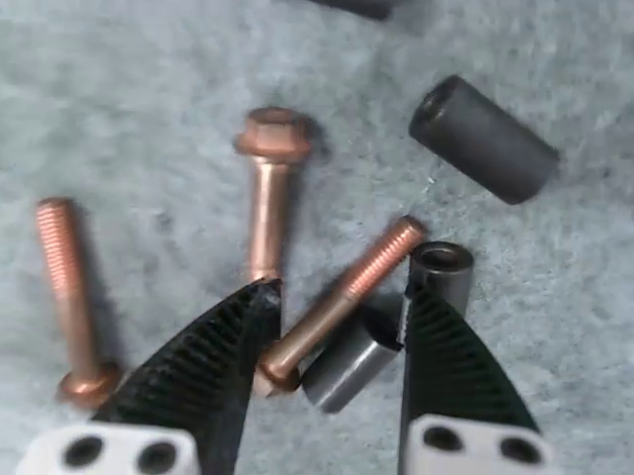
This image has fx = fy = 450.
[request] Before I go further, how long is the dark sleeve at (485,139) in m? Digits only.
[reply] 0.037
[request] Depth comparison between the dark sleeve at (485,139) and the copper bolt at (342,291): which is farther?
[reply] copper bolt
